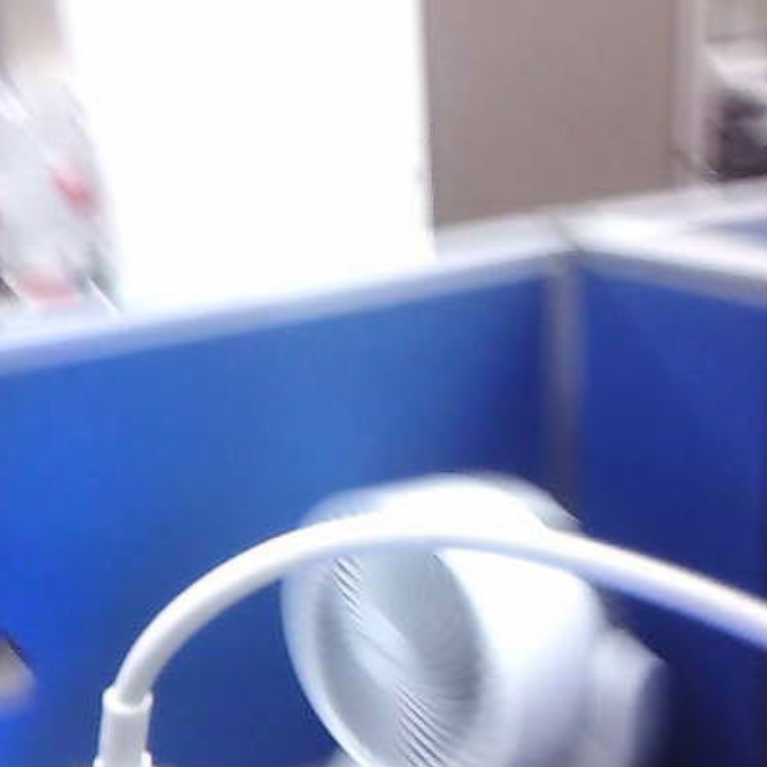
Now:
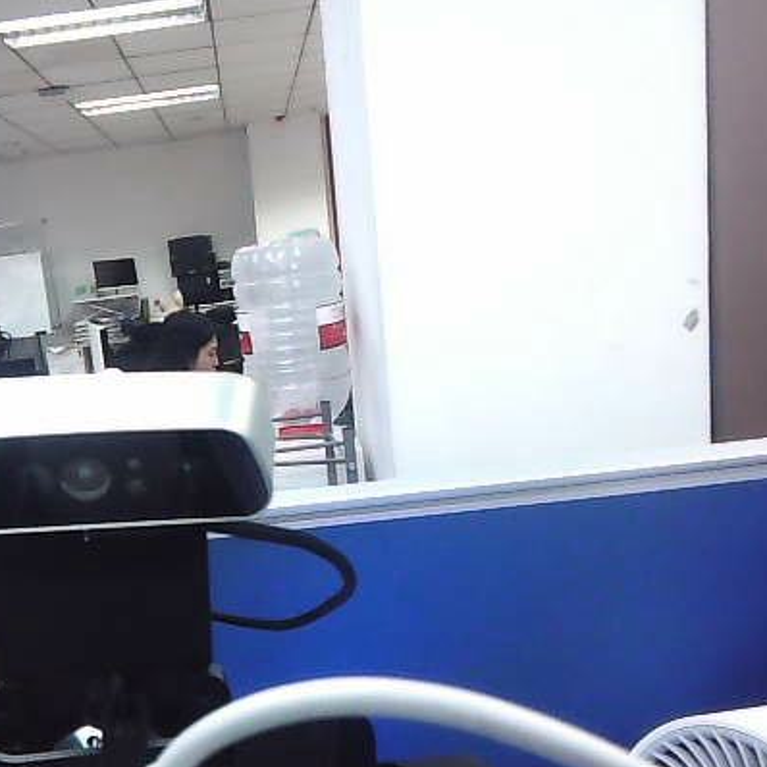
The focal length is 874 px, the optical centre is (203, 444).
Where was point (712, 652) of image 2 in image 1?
[384, 456]
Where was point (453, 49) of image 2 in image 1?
out of view
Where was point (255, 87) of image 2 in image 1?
out of view
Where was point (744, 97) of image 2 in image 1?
out of view
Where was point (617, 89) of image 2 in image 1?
out of view
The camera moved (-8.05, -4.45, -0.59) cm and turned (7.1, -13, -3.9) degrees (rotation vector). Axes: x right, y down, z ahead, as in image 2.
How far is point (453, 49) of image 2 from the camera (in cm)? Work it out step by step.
In image 1: out of view, so can't triangulate
Estimated depth ~ 153.5 cm
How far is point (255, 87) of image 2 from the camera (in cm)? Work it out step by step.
In image 1: out of view, so can't triangulate
Estimated depth ~ 632.7 cm
